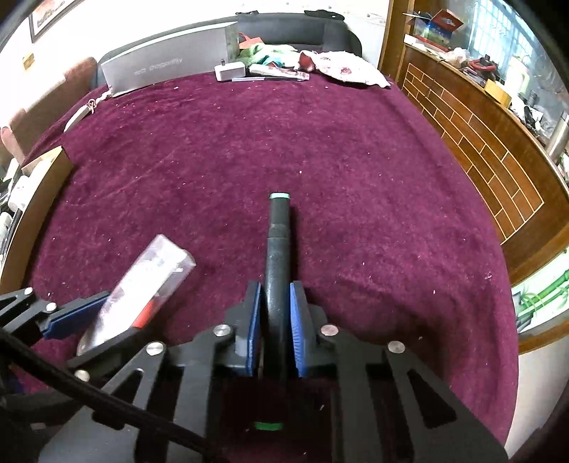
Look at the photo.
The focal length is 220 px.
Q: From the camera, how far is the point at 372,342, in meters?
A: around 0.109 meters
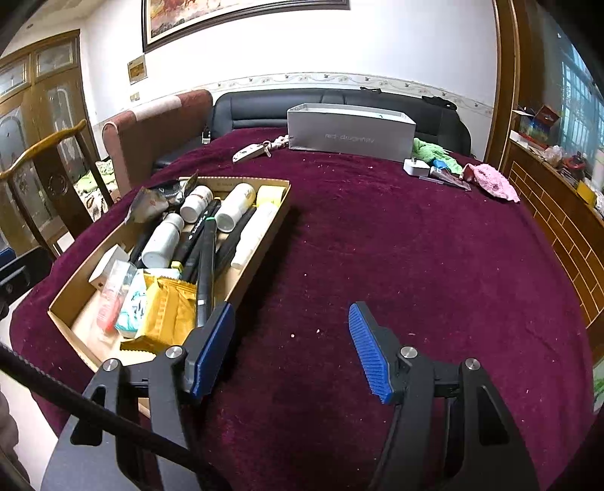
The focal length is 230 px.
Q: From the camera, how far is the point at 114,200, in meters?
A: around 1.226 meters
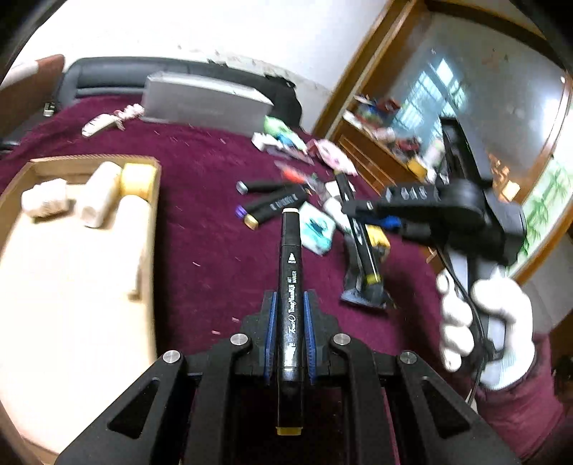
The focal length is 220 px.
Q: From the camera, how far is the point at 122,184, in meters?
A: around 0.183 meters
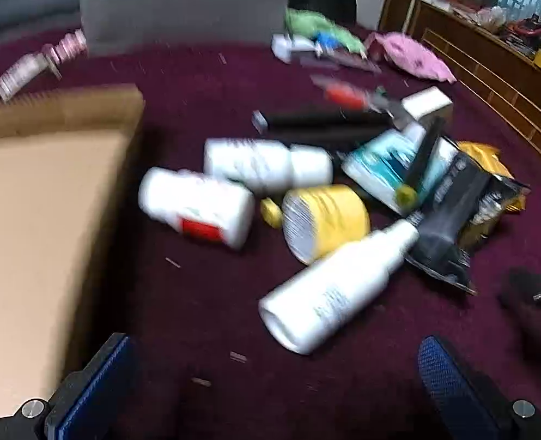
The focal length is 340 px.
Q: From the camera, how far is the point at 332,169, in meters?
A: around 0.241 meters
